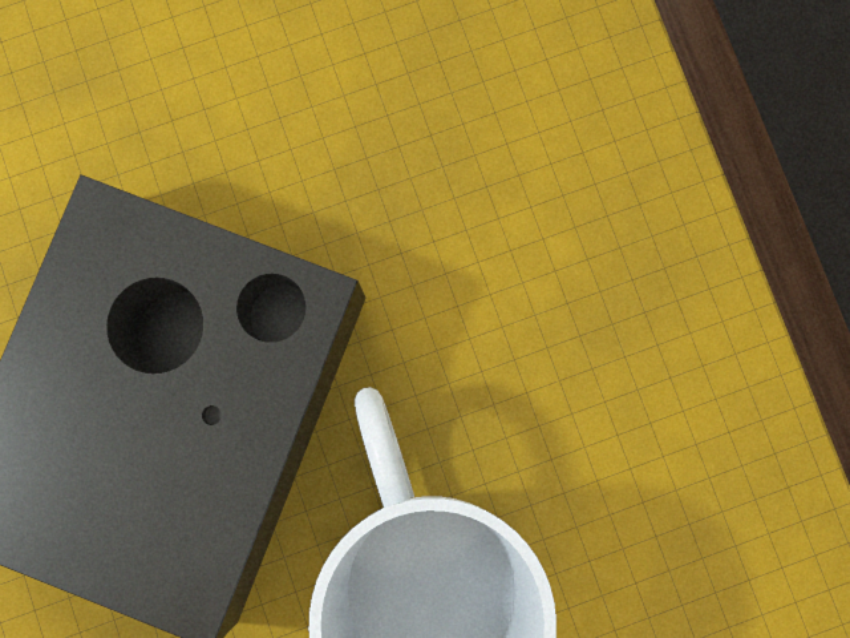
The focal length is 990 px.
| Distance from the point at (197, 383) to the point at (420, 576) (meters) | 0.12 |
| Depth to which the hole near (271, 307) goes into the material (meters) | 0.03 |
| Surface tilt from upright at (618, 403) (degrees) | 90 |
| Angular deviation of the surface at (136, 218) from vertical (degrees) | 90 |
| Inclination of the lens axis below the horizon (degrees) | 84 |
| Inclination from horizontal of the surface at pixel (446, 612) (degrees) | 0 |
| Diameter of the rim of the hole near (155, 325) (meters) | 0.04 |
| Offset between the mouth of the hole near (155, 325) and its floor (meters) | 0.04 |
